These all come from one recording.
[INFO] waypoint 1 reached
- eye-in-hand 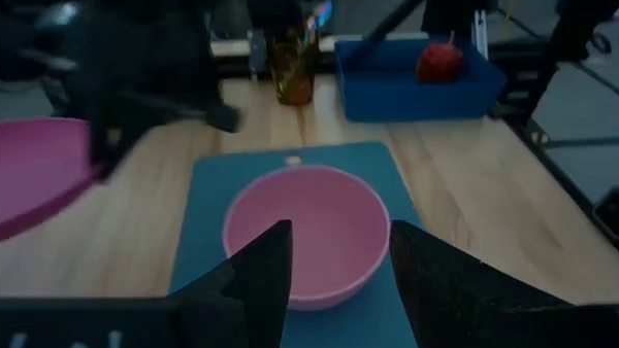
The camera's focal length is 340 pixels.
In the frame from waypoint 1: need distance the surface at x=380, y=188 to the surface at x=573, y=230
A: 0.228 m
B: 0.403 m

A

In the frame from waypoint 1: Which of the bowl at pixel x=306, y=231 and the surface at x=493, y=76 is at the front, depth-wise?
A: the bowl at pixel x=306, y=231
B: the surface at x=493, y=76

A

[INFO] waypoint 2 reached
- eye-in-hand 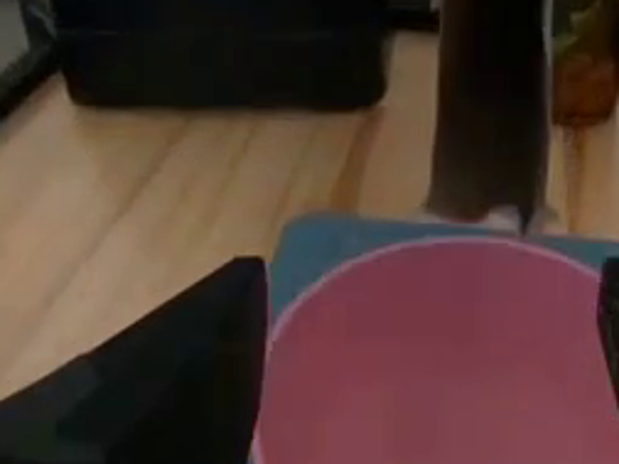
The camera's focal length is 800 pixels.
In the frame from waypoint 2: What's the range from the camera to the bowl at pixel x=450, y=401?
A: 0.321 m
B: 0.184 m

A

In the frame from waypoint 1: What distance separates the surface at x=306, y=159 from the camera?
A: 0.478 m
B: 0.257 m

A

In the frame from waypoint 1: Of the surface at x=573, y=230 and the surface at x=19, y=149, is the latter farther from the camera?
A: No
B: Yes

A

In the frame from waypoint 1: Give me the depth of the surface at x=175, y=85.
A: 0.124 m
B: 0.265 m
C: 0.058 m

B

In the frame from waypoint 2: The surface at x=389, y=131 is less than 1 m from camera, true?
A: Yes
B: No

A

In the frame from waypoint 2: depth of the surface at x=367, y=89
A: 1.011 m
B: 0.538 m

B

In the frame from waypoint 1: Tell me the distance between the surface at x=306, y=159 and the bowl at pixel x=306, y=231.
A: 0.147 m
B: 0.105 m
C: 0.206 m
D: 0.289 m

A

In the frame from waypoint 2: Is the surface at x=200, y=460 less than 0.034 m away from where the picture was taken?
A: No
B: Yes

A

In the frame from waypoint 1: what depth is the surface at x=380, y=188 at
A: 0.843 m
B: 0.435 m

B

